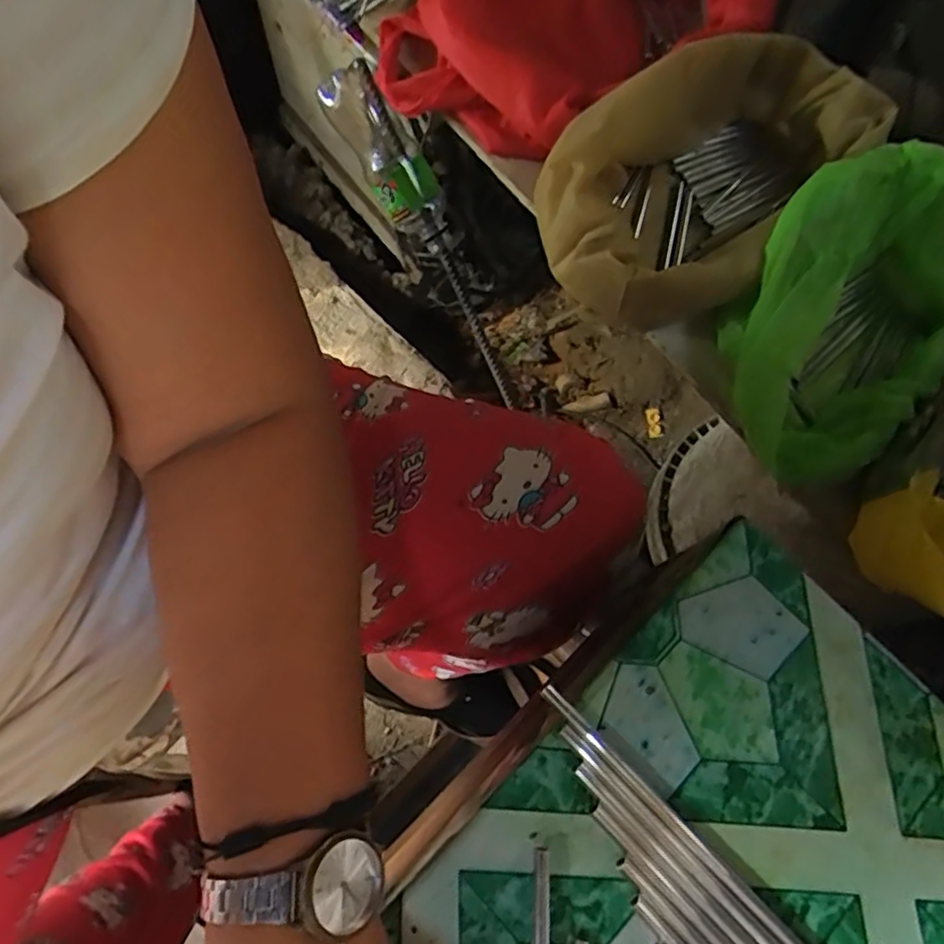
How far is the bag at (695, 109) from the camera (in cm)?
48.8
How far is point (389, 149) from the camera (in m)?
0.550
